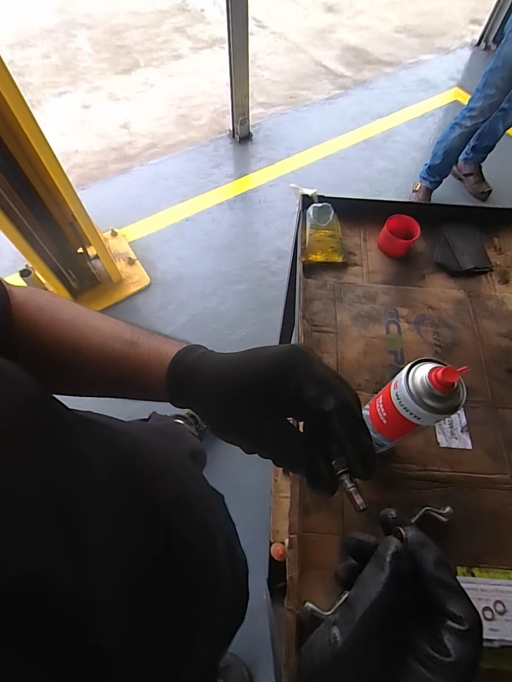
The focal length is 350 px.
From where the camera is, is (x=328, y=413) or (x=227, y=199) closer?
(x=328, y=413)

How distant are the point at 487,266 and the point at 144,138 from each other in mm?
2158

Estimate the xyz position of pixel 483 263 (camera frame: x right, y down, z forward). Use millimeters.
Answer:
(459, -157, 704)

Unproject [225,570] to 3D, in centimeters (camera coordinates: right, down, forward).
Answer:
(-3.7, 28.4, 43.0)

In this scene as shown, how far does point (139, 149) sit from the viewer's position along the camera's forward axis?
206.6cm

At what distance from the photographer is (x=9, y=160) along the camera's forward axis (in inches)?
43.40

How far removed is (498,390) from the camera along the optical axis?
1.872ft

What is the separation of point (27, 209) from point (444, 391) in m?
1.48

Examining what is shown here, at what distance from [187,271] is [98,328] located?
1438 millimetres

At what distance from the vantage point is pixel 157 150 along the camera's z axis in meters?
2.08

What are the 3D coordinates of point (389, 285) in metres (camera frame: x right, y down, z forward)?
(0.256, -0.105, 0.666)

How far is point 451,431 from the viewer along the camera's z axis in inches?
21.14

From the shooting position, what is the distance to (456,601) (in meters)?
0.19

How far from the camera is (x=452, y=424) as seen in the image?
54.1 centimetres

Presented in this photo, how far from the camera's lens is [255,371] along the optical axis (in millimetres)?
256

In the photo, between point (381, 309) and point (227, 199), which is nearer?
point (381, 309)

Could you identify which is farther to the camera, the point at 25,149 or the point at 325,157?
the point at 325,157

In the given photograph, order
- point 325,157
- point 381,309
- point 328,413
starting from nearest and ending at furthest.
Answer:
point 328,413
point 381,309
point 325,157

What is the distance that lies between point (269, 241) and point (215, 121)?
110.7 centimetres

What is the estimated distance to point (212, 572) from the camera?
40.3cm

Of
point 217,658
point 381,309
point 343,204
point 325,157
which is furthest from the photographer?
point 325,157

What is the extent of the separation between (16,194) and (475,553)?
156.7 cm

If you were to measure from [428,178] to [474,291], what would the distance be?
164.2 centimetres
